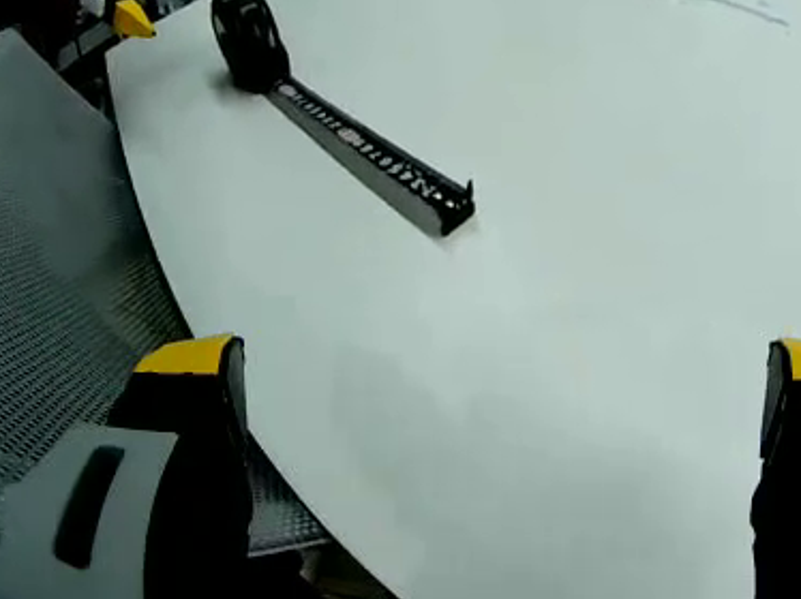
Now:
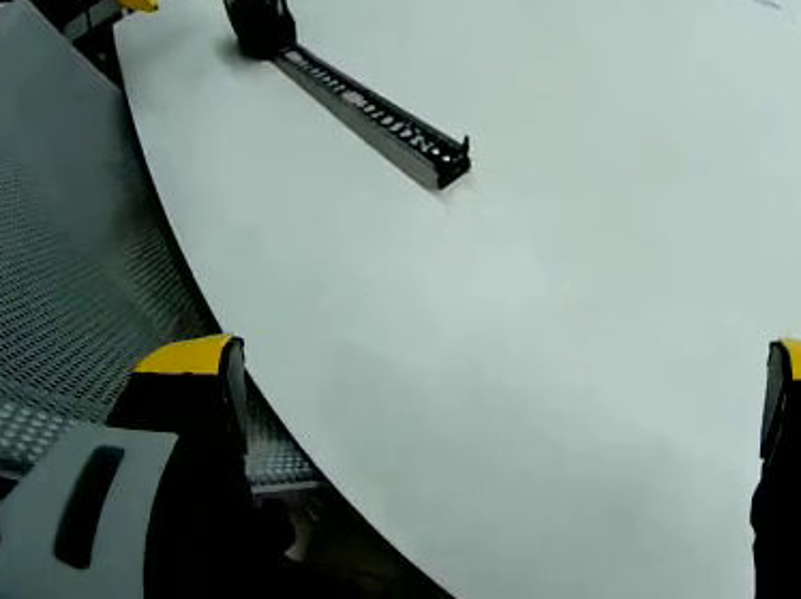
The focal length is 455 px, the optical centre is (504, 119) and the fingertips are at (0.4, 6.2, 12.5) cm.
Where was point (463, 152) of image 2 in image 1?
[467, 197]
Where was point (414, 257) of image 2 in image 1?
[418, 309]
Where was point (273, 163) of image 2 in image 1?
[268, 207]
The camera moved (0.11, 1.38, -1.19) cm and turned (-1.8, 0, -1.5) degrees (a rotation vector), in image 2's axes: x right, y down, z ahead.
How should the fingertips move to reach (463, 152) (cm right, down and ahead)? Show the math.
In image 1: (467, 197)
Lens distortion: small
Without the rotation = (467, 197) rotated by (1.8, 0, 1.5) degrees = (465, 181)
Disparity in y = 181 - 152 = 29 px
Pixels from centre = 181 - 119 = 62 px
Depth = (focal length * move down - pixels from centre * move ahead) / disparity = (455 * 1.38 - 62 * (-1.19)) / 29 = (627.9 - (-73.78)) / 29 = 701.68 / 29 = 24.2 cm
Right of the camera = (x - centre x) * depth / focal length = (463 - 504) * 24.2 / 455 = -2.2 cm
Down from the camera = (y - centre y) * depth / focal length = (152 - 119) * 24.2 / 455 = 1.8 cm
From the fingertips = (right, down, depth) - fingertips = (-2.2, 1.8, 24.2) - (0.4, 6.2, 12.5) = (-2.6, -4.4, 11.7) cm
Is that point where the fingertips would close? no
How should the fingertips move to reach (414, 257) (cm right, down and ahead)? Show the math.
In image 1: (418, 309)
Lens distortion: too large to triangulate
Depth: about 21.1 cm
Right of the camera: about -4.3 cm
Down from the camera: about 6.7 cm
From the fingertips = (right, down, depth) - fingertips = (-4.3, 6.7, 21.1) - (0.4, 6.2, 12.5) = (-4.7, 0.5, 8.6) cm
Is that point where the fingertips would close? no
